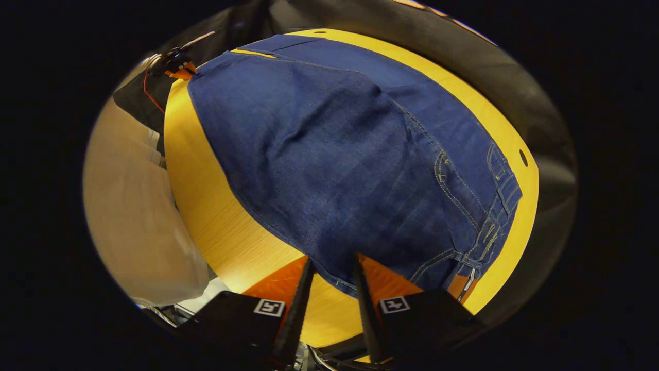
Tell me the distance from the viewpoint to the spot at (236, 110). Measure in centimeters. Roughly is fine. 17 cm or so.
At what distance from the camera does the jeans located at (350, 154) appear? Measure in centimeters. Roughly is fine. The camera is 16 cm from the jeans located at (350, 154).
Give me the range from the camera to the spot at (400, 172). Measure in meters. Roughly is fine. Roughly 0.15 m.
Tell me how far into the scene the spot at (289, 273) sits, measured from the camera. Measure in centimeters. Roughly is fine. The spot at (289, 273) sits about 10 cm away.
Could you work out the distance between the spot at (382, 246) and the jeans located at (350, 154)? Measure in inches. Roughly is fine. Straight line: 4 in.
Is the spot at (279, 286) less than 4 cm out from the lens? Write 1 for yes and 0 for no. 0
